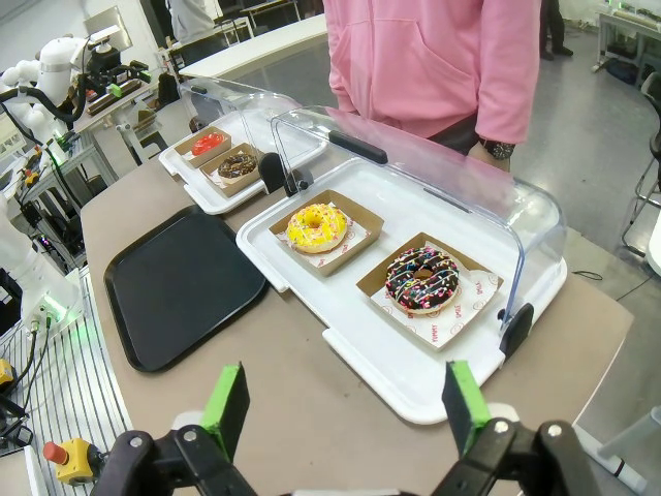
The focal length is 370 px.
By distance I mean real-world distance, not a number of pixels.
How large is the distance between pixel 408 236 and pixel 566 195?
60.64 inches

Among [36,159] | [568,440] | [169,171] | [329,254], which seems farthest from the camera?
[36,159]

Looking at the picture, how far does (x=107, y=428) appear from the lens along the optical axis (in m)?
0.58

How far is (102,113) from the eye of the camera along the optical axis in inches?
72.27

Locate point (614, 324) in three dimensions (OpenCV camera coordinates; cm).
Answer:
(35.7, 8.7, 36.7)

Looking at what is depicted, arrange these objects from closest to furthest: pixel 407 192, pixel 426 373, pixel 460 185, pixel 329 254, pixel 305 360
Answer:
1. pixel 460 185
2. pixel 426 373
3. pixel 305 360
4. pixel 329 254
5. pixel 407 192

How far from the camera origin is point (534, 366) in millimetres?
368

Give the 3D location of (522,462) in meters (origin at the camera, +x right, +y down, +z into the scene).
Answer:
(0.053, 0.057, 0.083)

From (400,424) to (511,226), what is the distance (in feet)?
0.76

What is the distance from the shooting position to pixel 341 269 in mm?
534

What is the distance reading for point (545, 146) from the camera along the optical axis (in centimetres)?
192.6

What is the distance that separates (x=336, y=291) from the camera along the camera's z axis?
50.6cm

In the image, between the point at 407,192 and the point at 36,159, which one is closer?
the point at 407,192

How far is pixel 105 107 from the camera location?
190.0cm

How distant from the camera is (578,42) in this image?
3195 millimetres

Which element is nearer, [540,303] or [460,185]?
[460,185]

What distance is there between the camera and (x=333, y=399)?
40.2cm

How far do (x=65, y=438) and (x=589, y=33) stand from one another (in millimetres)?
5945

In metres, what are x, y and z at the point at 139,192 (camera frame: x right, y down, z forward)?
(-0.504, -0.168, 0.885)

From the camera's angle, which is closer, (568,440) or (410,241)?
(568,440)

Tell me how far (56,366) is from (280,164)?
743 millimetres

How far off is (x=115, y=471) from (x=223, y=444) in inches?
1.42

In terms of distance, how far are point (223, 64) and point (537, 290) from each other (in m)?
1.62
